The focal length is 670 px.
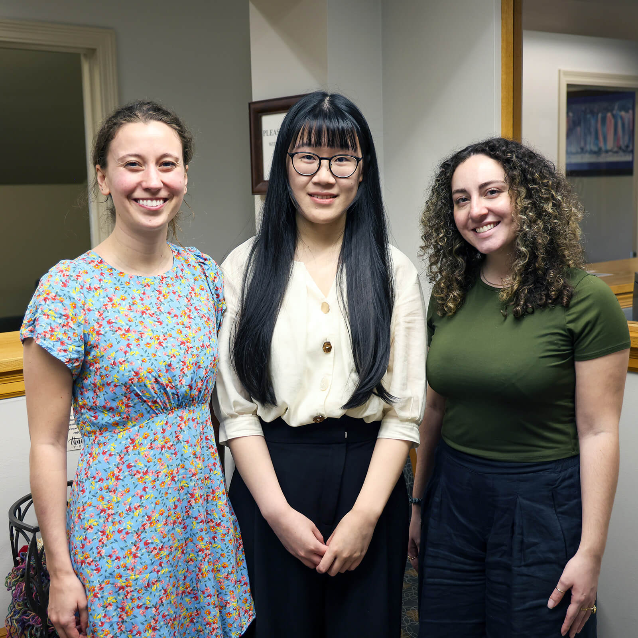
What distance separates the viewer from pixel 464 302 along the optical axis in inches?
56.1

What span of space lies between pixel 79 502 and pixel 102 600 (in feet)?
0.56

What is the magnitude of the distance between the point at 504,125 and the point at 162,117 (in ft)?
4.97

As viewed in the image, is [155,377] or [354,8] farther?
[354,8]

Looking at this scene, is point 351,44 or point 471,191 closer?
point 471,191

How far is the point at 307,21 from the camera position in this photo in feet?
9.24

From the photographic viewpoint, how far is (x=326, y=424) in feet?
4.36

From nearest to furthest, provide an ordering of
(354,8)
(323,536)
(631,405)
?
(323,536) → (631,405) → (354,8)

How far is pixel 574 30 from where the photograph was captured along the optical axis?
2.22 meters

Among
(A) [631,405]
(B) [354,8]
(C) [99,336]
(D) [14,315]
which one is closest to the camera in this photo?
(C) [99,336]

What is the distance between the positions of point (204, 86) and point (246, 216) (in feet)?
2.77

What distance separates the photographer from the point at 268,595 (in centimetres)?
133

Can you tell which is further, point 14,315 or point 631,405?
point 14,315

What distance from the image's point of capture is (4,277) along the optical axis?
5387 millimetres

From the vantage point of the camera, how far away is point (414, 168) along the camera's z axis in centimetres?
283

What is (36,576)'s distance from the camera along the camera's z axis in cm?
156

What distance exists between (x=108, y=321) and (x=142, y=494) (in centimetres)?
31

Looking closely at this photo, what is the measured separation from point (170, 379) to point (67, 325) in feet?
0.64

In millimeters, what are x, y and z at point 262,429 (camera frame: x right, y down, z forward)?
(-115, 227, 1364)

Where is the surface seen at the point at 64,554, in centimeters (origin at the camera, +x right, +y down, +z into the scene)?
(-44, 41, 115)

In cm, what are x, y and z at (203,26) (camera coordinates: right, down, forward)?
(-71, -180, 409)

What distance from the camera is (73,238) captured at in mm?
5711

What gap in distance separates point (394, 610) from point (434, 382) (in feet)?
1.58
